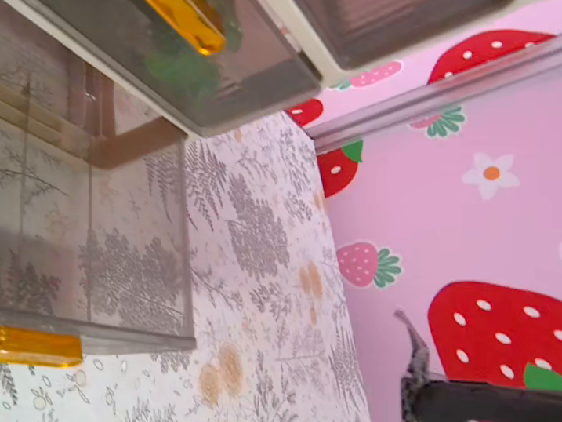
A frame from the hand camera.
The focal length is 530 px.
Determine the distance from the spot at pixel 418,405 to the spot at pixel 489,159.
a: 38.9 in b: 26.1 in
b
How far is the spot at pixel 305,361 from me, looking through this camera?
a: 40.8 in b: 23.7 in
b
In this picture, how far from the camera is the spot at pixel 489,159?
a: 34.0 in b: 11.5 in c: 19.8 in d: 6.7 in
a
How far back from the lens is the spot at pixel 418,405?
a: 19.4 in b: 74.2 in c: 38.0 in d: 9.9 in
d
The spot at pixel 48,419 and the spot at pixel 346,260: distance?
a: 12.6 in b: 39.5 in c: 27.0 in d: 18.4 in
c
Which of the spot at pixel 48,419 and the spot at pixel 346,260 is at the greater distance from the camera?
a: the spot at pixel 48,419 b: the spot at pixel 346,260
b
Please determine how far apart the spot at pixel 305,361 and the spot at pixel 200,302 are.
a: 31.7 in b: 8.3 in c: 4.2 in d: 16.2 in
b
